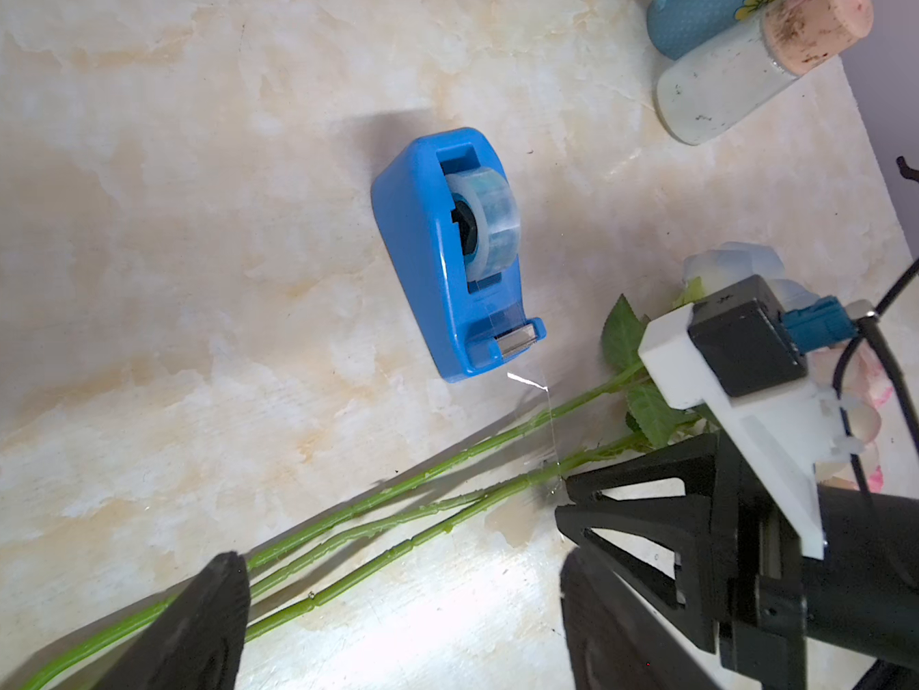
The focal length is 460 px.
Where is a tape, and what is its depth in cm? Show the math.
Location: (478, 187)
Edges: (468, 226), (519, 215)
Size in pixels = √((519 - 468)² + (226 - 215)²) = 52 px
True size ≈ 2.4 cm
Distance = focal length · true size / size in pixels = 460 · 2.4 / 52 = 21.2 cm
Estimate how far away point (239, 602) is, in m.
0.092
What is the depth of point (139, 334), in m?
0.205
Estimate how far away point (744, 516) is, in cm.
18.9
